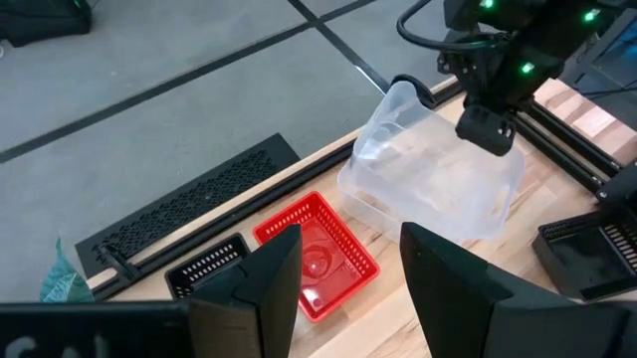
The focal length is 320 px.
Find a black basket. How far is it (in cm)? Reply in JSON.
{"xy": [189, 276], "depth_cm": 46.7}
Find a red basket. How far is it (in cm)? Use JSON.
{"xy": [339, 265], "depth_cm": 49.1}
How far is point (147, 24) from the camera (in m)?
2.147
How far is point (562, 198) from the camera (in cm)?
55.6
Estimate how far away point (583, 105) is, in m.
0.660
